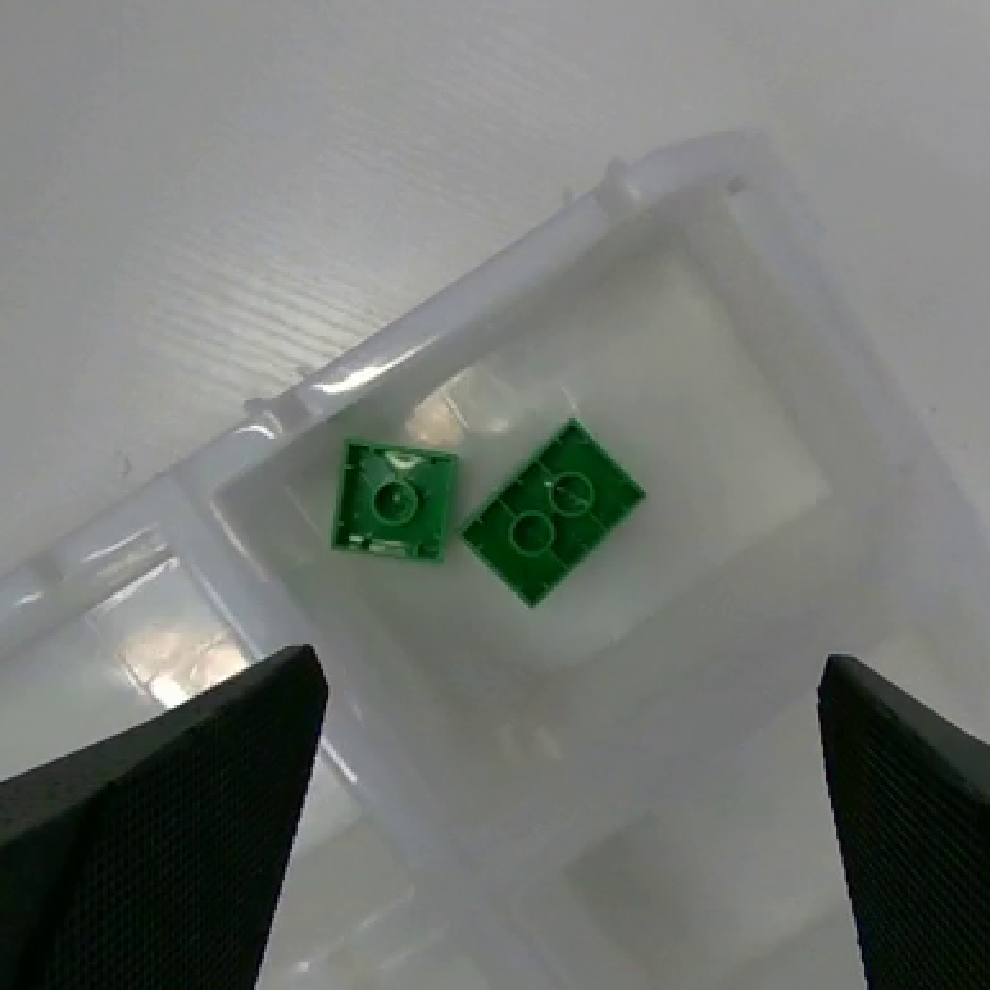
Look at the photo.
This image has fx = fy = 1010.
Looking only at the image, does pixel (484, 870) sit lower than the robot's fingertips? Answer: Yes.
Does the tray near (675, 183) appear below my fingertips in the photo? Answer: No.
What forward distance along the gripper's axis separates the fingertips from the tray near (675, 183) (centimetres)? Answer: It's 14.0 cm.
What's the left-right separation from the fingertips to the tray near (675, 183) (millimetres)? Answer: I'd say 21 mm right.
